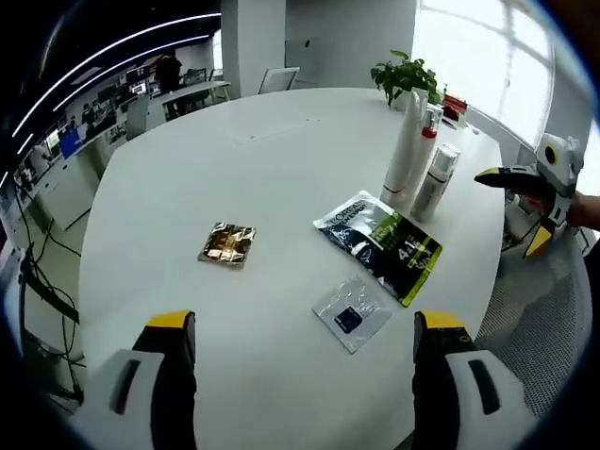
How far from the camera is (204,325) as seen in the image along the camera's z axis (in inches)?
6.90

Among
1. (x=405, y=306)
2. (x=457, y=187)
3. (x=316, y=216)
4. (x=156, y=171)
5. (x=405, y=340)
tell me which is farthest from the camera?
(x=156, y=171)

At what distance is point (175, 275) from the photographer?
0.696 feet

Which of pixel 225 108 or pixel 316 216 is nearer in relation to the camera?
pixel 316 216

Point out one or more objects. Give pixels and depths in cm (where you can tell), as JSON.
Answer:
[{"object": "spray bottle", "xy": [437, 178], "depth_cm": 21.7}, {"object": "potted plant", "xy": [405, 78], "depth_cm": 64.0}, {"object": "dark green pouch", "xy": [381, 246], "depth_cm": 24.1}, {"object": "gold sachet", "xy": [226, 244], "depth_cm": 24.6}, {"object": "small clear sachet", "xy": [353, 314]}]

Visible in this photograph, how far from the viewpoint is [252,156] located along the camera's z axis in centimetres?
40.2

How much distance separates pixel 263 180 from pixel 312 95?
2.581ft

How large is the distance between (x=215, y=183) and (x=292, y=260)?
0.215 metres

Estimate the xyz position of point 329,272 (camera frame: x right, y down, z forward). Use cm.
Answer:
(3.4, 5.4, 22.2)

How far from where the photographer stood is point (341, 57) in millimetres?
2051

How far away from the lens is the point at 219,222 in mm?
274

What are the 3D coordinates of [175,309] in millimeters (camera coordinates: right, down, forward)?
(-145, 98, 182)

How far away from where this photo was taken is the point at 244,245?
246 mm

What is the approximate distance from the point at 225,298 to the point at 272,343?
71mm

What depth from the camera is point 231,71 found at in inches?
80.33

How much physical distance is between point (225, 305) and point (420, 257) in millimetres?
247

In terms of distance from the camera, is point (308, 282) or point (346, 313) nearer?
point (346, 313)

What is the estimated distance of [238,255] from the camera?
0.774 ft
